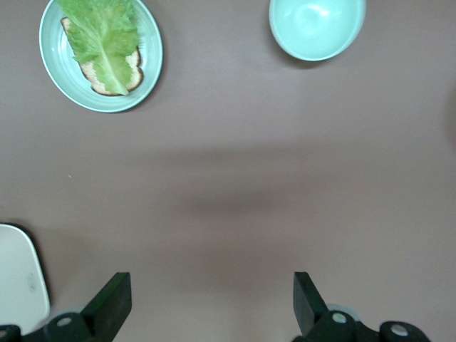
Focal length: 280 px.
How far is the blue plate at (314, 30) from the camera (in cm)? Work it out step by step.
Real span ≈ 13.1 cm
Opposite edges: (271, 30), (359, 30)
Span in pixels = 359 - 271 = 88 px
Distance = focal length · real span / span in pixels = 280 · 13.1 / 88 = 41.7 cm
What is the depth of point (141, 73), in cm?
46.9
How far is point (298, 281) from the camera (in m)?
0.14
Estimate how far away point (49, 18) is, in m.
0.45
